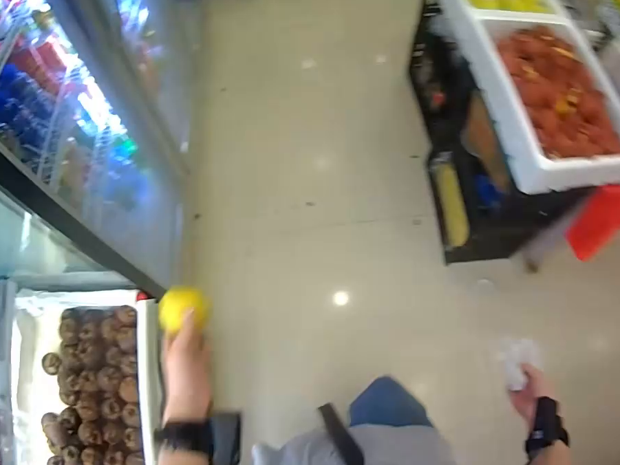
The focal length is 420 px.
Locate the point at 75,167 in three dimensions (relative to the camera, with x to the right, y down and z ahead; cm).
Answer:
(-63.3, -17.3, 100.8)

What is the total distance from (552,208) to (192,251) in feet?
3.980

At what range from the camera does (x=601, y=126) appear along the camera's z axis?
2.802 feet

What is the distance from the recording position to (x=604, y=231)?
37.72 inches

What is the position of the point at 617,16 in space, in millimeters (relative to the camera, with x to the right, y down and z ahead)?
(786, -546, 760)

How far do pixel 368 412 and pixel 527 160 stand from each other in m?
0.624

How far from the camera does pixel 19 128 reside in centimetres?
69.5

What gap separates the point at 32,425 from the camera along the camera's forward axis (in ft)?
2.478

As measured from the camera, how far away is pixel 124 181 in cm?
126.5

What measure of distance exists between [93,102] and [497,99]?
107.8 centimetres

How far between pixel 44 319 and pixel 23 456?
35.7 centimetres

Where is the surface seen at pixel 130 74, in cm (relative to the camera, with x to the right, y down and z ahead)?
(-48.0, -42.0, 99.7)

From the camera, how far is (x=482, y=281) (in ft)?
4.863

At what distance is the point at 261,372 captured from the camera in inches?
55.63

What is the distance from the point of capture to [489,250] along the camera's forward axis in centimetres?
138.8

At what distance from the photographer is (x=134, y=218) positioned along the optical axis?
4.327 feet
